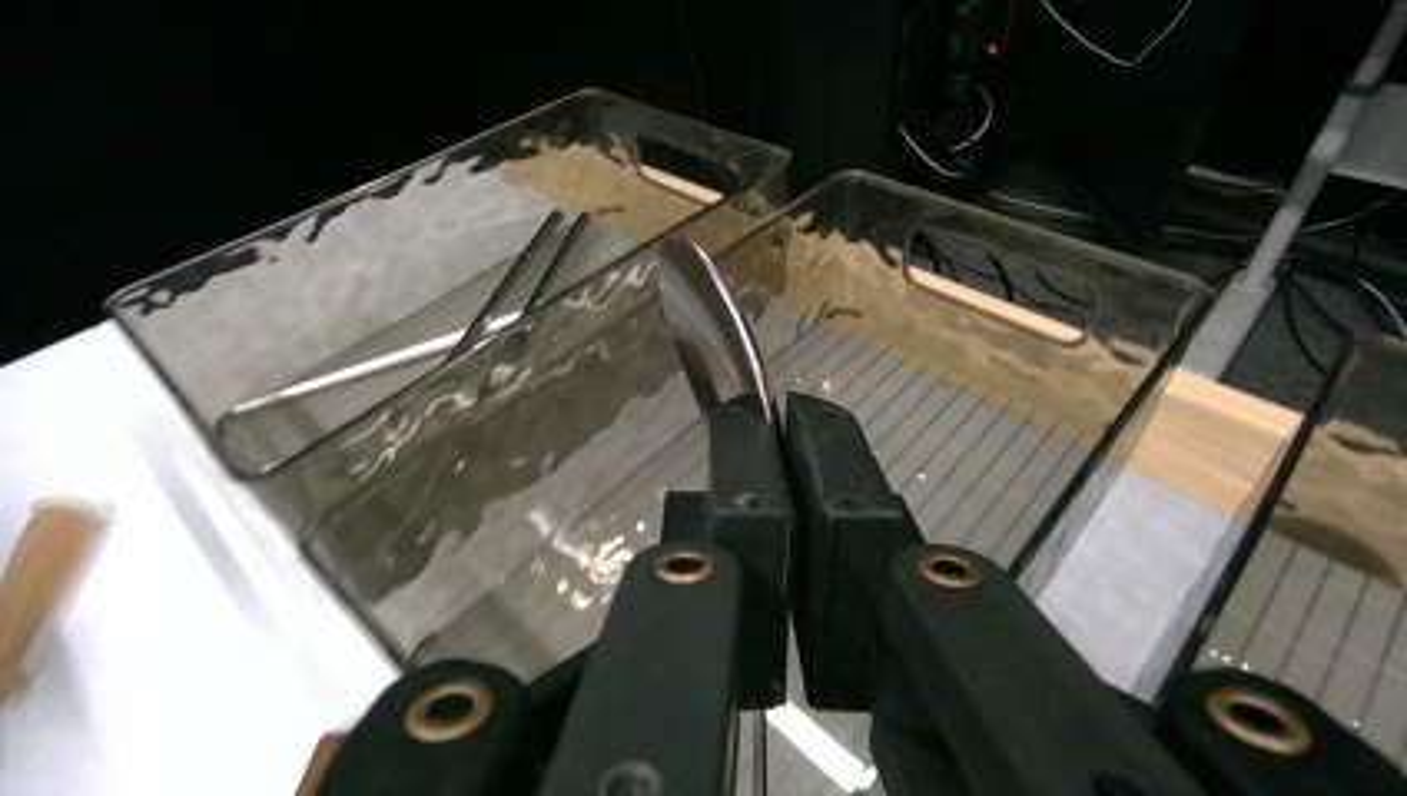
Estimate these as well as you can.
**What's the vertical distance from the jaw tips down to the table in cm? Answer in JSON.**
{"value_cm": 14.7}

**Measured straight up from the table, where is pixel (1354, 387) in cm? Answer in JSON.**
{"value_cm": 5.4}

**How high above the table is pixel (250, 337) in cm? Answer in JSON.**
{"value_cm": 3.2}

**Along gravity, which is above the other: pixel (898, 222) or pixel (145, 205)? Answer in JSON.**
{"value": "pixel (898, 222)"}

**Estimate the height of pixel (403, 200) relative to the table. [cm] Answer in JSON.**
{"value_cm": 6.0}

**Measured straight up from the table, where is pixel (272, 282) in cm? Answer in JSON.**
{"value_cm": 5.2}

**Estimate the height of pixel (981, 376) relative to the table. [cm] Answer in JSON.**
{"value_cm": 0.0}

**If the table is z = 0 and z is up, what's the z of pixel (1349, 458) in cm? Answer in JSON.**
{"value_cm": 2.9}

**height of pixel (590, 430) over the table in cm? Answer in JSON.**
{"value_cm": 3.1}

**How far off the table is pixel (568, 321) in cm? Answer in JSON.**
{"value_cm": 6.4}

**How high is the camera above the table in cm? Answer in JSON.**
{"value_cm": 23.1}

